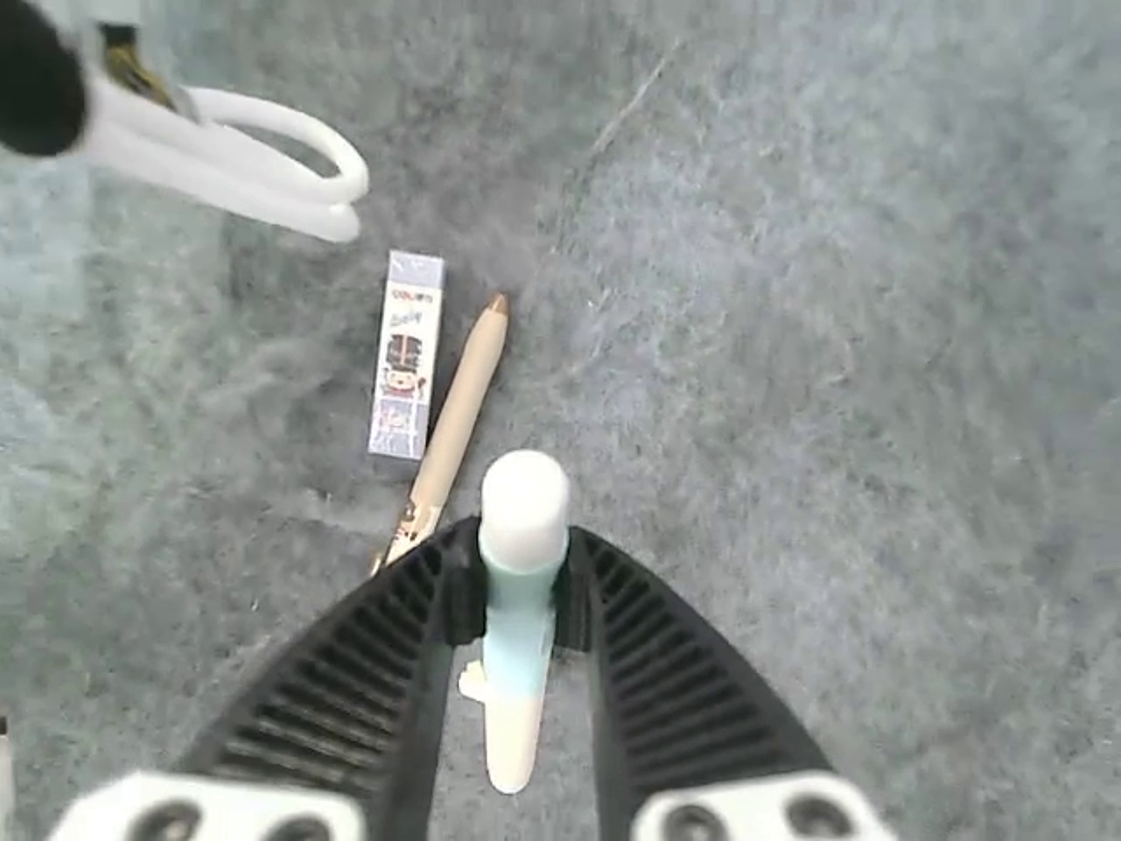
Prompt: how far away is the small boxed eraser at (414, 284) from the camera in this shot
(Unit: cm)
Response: 23.5 cm

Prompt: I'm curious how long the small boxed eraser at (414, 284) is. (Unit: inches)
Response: 2.4 in

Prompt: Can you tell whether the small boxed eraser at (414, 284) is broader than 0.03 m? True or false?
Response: False

